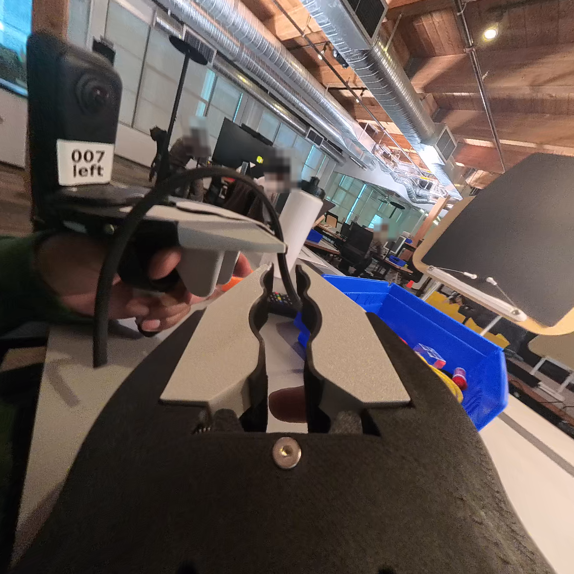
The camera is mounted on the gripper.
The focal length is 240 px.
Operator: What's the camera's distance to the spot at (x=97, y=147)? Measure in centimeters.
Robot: 17.4 centimeters.
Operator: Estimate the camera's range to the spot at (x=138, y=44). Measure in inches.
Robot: 181.5 inches.
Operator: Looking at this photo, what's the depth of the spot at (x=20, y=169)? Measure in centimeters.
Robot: 278.3 centimeters.
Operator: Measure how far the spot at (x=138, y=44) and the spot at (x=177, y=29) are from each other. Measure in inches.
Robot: 34.4 inches.
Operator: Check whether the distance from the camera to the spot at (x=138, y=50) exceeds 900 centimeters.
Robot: No.
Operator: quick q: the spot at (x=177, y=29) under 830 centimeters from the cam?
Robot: Yes.
